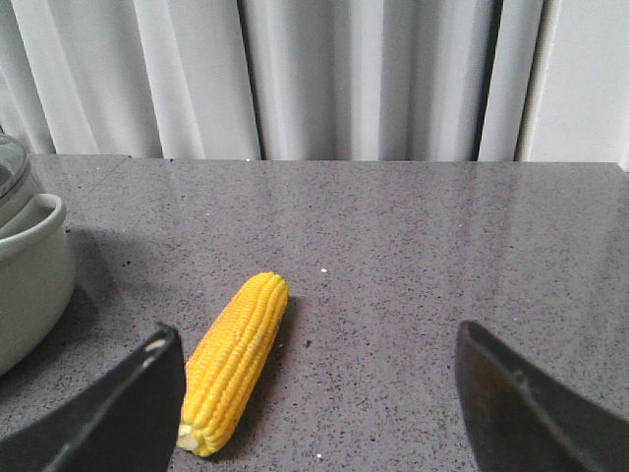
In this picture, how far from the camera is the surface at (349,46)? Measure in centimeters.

About 62.9 centimeters.

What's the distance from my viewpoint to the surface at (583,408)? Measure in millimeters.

About 70 millimeters.

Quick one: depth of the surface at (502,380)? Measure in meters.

About 0.081 meters.

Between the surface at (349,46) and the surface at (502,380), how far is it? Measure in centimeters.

About 60.6 centimeters.

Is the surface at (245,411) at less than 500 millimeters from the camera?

Yes.

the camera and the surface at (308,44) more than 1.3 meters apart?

No.

